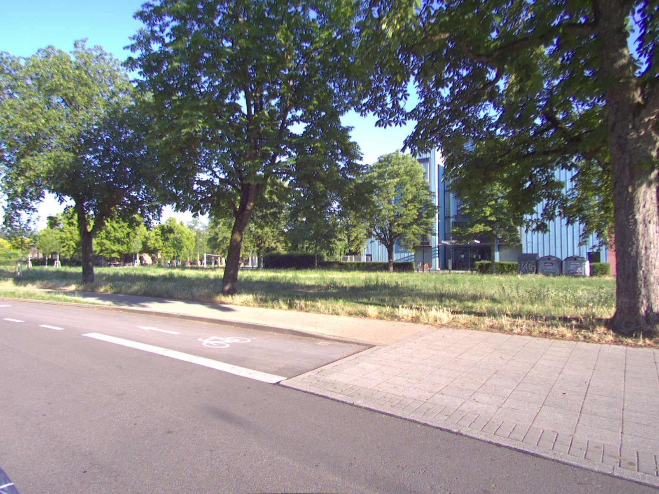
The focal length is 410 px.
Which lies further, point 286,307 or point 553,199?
point 553,199

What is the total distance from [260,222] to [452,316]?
8926 millimetres

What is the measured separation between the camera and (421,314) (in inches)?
349

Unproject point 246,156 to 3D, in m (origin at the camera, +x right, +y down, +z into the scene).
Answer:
(-2.08, -2.19, 10.10)

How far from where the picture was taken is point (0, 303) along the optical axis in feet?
44.4

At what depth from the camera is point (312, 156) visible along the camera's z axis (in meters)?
10.3

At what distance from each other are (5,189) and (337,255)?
38195 mm

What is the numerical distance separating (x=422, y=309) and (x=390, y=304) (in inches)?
45.7

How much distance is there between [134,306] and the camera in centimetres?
1123

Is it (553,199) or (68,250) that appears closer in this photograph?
(553,199)

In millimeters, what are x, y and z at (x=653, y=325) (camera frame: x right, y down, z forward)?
(4938, 1173, 6695)

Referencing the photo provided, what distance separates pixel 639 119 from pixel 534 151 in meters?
4.12

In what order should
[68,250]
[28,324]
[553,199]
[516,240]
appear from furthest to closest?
[68,250] > [516,240] > [553,199] > [28,324]

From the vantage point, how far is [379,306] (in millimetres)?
10328

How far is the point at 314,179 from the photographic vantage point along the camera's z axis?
11.8 m

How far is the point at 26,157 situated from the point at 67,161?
2153 millimetres

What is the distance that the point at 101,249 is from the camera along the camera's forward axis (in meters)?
67.4

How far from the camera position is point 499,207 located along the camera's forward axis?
30429mm

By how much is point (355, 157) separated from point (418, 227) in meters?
22.9

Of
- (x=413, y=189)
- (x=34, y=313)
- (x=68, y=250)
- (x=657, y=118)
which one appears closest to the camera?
(x=657, y=118)

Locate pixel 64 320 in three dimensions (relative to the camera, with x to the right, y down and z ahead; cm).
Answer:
(-634, 171, 938)

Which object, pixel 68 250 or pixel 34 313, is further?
pixel 68 250

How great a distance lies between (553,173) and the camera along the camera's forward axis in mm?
12934
